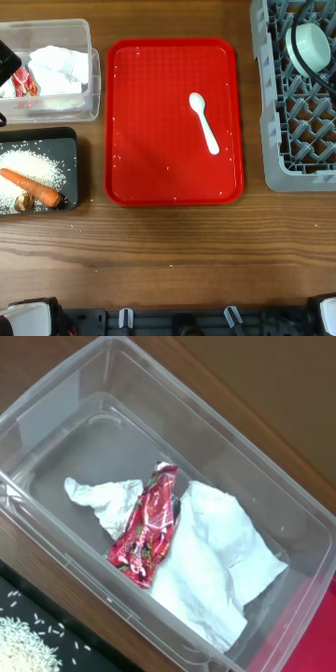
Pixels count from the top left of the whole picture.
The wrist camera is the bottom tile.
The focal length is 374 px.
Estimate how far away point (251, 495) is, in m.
0.427
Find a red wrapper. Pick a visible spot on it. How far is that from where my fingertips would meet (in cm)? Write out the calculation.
Where the fingertips would meet: pixel (164, 653), depth ≈ 9.5 cm
Red wrapper: pixel (151, 527), depth ≈ 38.1 cm
Ahead = object depth - fingertip depth = 38.1 - 9.5 = 28.6 cm
Right of the fingertips ≈ -1.6 cm
Down from the fingertips ≈ -2.9 cm
Distance = √(ahead² + right² + down²) = √(28.6² + (-1.6)² + (-2.9)²) = 28.8 cm
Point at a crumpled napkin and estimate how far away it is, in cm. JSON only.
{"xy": [220, 560], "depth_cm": 41.1}
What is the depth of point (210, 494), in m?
0.429
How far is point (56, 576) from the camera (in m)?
0.384
